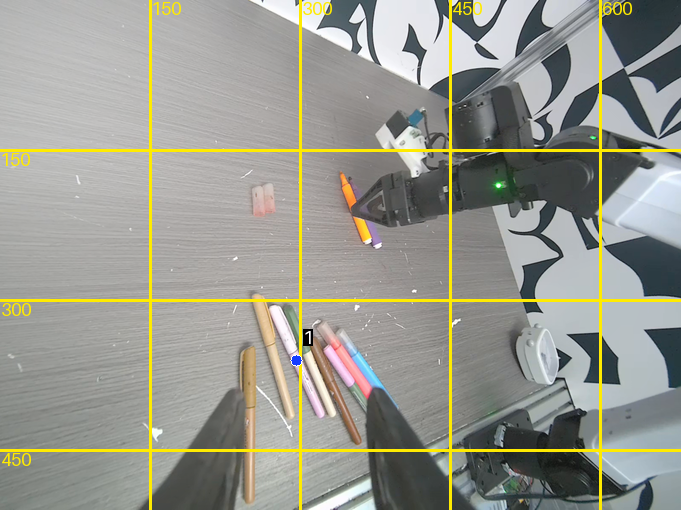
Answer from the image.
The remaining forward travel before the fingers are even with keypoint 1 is 188 mm.
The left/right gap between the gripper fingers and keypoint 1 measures 5 mm left.
